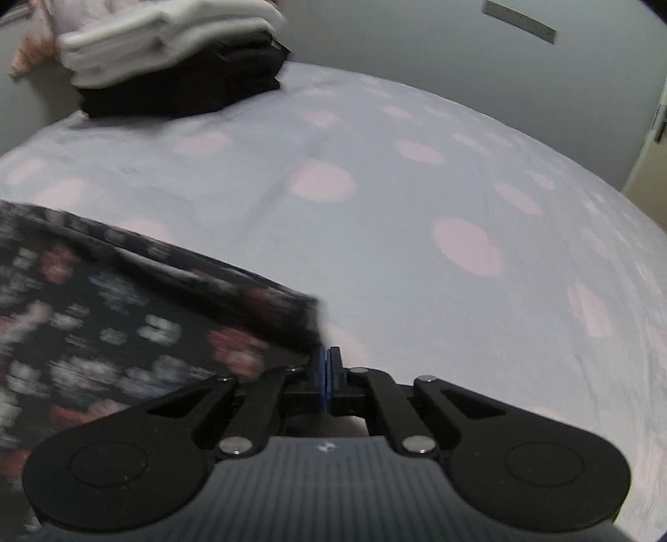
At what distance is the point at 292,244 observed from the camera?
21.5cm

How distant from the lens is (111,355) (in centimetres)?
12.7

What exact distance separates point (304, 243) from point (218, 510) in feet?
0.62

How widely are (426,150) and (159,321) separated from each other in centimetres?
38.4

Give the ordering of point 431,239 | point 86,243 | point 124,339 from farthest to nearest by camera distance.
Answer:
point 431,239, point 86,243, point 124,339

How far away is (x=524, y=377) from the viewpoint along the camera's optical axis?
169 mm

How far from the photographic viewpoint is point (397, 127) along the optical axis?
429mm

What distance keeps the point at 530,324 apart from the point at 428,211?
13.5 cm

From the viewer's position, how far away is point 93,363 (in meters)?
0.12

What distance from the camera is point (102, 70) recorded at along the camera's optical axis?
291 mm

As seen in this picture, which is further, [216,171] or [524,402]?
[216,171]

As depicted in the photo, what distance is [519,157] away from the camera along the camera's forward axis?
19.58 inches

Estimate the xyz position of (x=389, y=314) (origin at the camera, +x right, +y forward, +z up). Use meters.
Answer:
(0.036, 0.186, -0.015)

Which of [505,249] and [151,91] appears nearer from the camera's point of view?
[505,249]

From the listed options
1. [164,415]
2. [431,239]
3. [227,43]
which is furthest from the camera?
[227,43]

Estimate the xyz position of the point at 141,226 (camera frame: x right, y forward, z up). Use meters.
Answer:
(-0.141, 0.205, 0.048)

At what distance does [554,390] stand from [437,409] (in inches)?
6.19

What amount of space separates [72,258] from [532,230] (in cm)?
42.2

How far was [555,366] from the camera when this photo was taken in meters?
0.18

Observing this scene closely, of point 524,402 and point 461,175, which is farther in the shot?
point 461,175

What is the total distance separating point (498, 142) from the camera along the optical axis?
1.736 feet

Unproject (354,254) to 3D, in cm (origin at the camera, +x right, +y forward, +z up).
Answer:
(1.8, 21.7, 2.4)

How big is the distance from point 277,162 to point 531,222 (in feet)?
0.95
